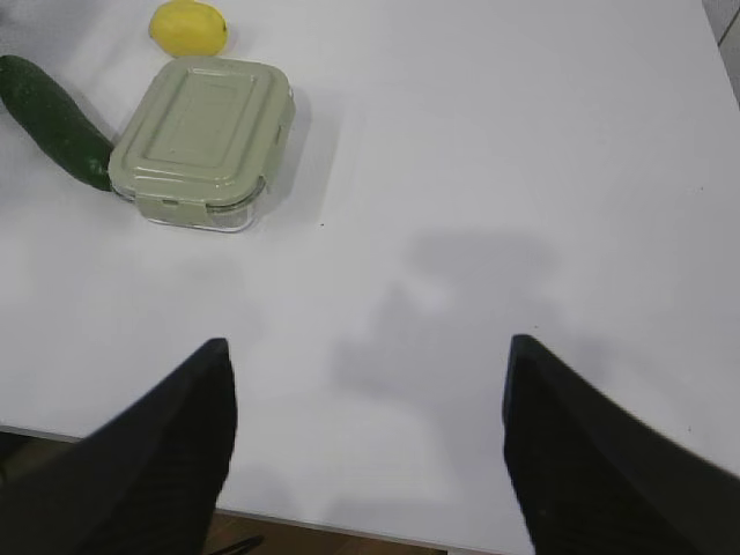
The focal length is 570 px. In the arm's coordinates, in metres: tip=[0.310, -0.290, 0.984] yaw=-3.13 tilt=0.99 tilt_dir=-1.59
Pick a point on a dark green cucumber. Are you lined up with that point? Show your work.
Dark green cucumber: pixel (52, 123)
Going straight down, the gripper lands at: (345, 518)
Gap right in the picture ≈ -0.210 m
Gap up in the picture ≈ 0.261 m
Picture right, in the arm's axes = (cos(yaw), sin(yaw)) = (cos(-3.13), sin(-3.13)) = (-1.000, -0.012)
Picture up, in the arm's axes = (-sin(yaw), cos(yaw)) = (0.012, -1.000)
Move = gap right * picture right + gap up * picture up = -0.210 * (-1.000, -0.012) + 0.261 * (0.012, -1.000) = (0.213, -0.258) m
Target = tip + move = (0.310, -0.290) + (0.213, -0.258) = (0.523, -0.548) m
Distance to move = sqrt(0.213^2 + (-0.258)^2) = 0.335 m
Lined up (within 0.02 m)? 0.335 >= 0.02, so no
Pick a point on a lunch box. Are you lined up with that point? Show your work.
Lunch box: pixel (207, 139)
Going straight down, the gripper lands at: (345, 518)
Gap right in the picture ≈ -0.093 m
Gap up in the picture ≈ 0.228 m
Picture right, in the arm's axes = (cos(yaw), sin(yaw)) = (cos(-3.13), sin(-3.13)) = (-1.000, -0.012)
Picture up, in the arm's axes = (-sin(yaw), cos(yaw)) = (0.012, -1.000)
Move = gap right * picture right + gap up * picture up = -0.093 * (-1.000, -0.012) + 0.228 * (0.012, -1.000) = (0.096, -0.227) m
Target = tip + move = (0.310, -0.290) + (0.096, -0.227) = (0.406, -0.517) m
Distance to move = sqrt(0.096^2 + (-0.227)^2) = 0.246 m
Lined up (within 0.02 m)? 0.246 >= 0.02, so no
